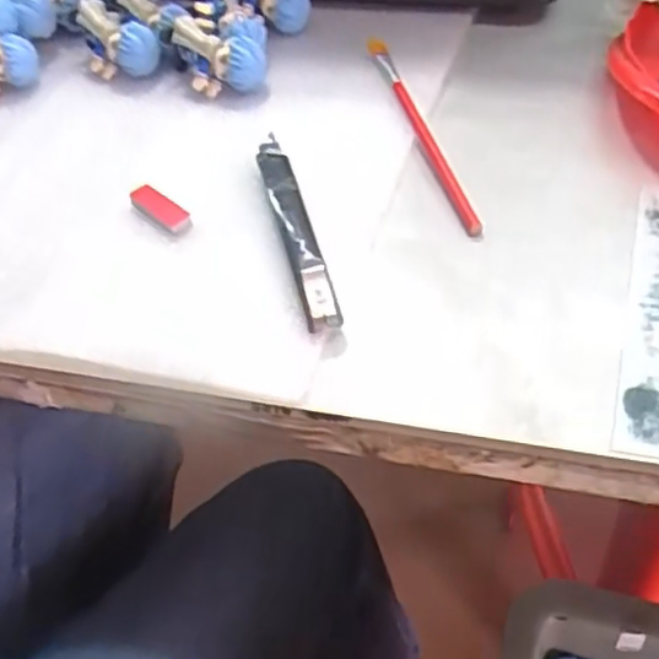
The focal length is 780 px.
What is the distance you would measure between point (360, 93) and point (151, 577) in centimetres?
34.2

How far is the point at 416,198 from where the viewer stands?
379 mm

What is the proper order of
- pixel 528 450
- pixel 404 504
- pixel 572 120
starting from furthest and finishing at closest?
pixel 404 504 > pixel 572 120 > pixel 528 450

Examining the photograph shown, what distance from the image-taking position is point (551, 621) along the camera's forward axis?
14.61 inches

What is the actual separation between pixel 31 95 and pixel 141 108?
7.8 cm

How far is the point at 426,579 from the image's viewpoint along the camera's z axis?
1.044 m

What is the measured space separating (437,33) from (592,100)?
0.397ft

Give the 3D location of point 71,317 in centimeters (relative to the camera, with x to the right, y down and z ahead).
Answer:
(-10.7, -0.4, 34.9)

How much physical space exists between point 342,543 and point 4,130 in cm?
32.9

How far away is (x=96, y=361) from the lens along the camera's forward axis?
32.6 cm

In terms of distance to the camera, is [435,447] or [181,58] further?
[181,58]

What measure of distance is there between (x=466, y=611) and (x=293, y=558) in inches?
22.15

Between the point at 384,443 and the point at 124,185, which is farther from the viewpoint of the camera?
the point at 124,185

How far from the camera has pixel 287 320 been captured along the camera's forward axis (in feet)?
1.080

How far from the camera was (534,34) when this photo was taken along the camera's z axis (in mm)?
476

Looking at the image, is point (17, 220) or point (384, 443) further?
point (17, 220)

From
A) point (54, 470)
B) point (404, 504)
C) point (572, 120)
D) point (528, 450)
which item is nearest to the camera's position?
point (528, 450)

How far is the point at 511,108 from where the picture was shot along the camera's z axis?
42.0 centimetres

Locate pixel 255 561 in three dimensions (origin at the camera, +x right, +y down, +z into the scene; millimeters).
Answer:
(-48, 159, 537)

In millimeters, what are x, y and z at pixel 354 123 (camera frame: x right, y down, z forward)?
(15, -109, 426)

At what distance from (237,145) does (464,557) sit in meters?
0.796

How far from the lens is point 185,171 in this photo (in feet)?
1.352

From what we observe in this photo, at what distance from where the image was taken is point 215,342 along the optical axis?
325 millimetres
